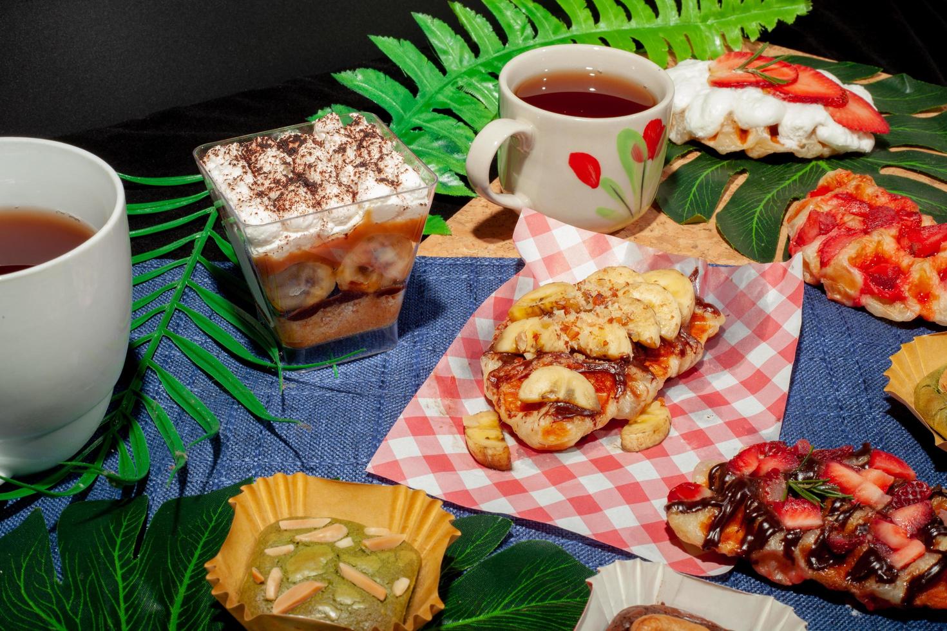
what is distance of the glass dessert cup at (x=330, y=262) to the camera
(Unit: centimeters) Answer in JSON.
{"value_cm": 49.1}
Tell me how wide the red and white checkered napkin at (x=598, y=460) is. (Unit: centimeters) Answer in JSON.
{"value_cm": 16.8}
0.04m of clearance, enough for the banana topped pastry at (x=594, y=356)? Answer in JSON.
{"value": false}
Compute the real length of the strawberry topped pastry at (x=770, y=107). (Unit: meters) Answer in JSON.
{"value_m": 0.108}
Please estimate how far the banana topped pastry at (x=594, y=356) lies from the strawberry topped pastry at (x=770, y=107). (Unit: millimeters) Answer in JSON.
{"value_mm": 214}
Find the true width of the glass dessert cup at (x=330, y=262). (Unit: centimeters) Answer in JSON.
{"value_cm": 7.3}
